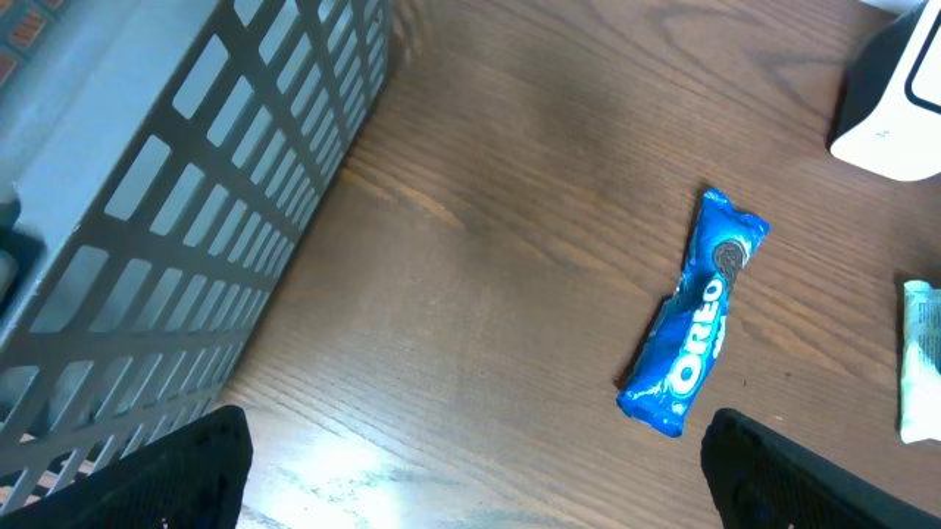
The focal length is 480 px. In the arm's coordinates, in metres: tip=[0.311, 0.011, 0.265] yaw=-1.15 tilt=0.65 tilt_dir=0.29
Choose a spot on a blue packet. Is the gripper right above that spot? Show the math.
Blue packet: at (687, 335)
Spot straight below the gripper: (434, 377)
Error right in the image ~ 0.179 m
Error up in the image ~ 0.033 m
Image right, in the arm's axes = (cos(yaw), sin(yaw)) = (cos(-1.15), sin(-1.15)) = (0.408, -0.913)
Image up, in the arm's axes = (-sin(yaw), cos(yaw)) = (0.913, 0.408)
Move = error right * image right + error up * image up = 0.179 * (0.408, -0.913) + 0.033 * (0.913, 0.408) = (0.103, -0.150) m
Goal = tip + move = (0.311, 0.011) + (0.103, -0.150) = (0.414, -0.139) m
Length of the move = sqrt(0.103**2 + (-0.150)**2) = 0.182 m
Lined up (within 0.02 m)? 0.182 >= 0.02, so no
